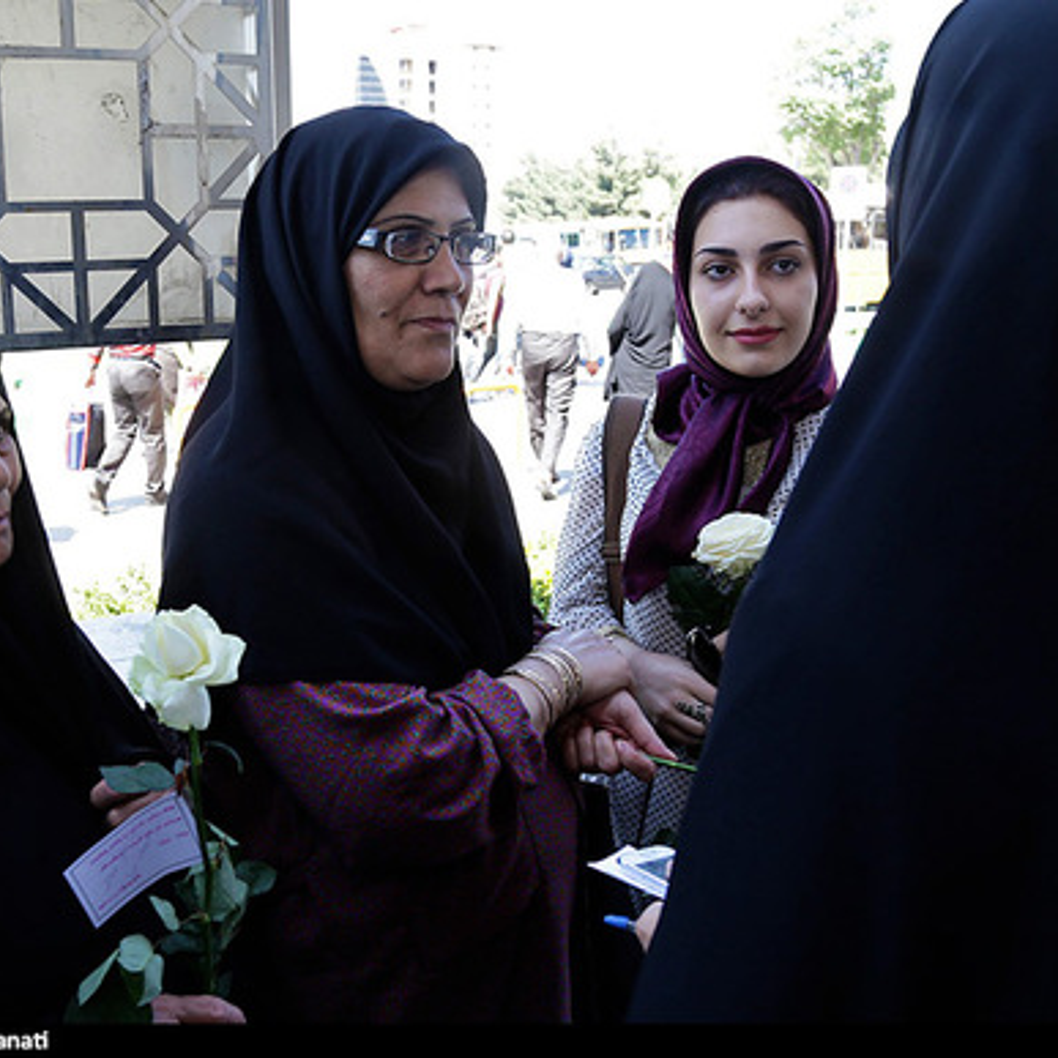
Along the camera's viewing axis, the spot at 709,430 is 186 centimetres out.
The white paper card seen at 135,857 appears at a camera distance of 141 centimetres.
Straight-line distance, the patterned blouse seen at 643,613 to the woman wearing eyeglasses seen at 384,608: 37 centimetres.
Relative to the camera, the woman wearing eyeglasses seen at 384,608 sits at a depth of 155 centimetres.
